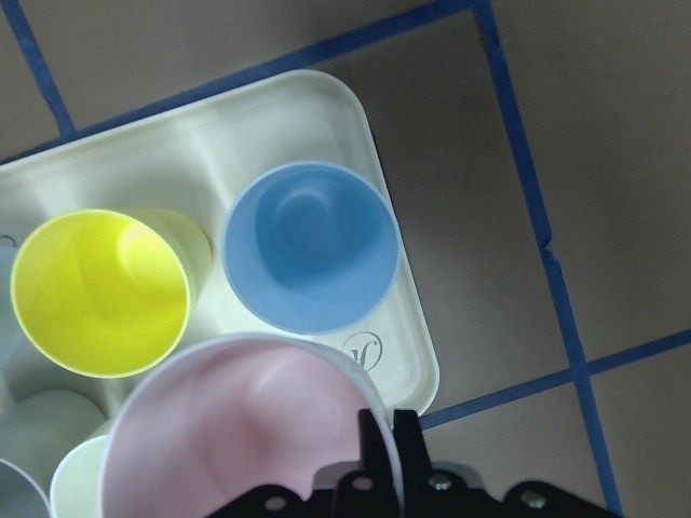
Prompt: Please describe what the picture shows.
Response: A black gripper is positioned at a pink cup, beside a pale tray holding yellow, blue and other cups, on a brownish surface marked with lines of blue tape.

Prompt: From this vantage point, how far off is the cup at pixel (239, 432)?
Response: Around 0.196 m.

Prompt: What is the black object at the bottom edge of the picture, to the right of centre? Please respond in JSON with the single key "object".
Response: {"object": "gripper"}

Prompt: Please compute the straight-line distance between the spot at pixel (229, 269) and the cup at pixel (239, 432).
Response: Around 0.078 m.

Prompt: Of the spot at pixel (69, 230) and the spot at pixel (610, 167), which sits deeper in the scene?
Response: The spot at pixel (610, 167).

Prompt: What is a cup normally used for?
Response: Holding drinks

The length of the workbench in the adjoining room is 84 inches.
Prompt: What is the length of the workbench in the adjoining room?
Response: The workbench in the adjoining room is 84 inches long.

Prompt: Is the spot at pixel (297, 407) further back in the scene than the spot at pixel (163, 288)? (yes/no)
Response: No.

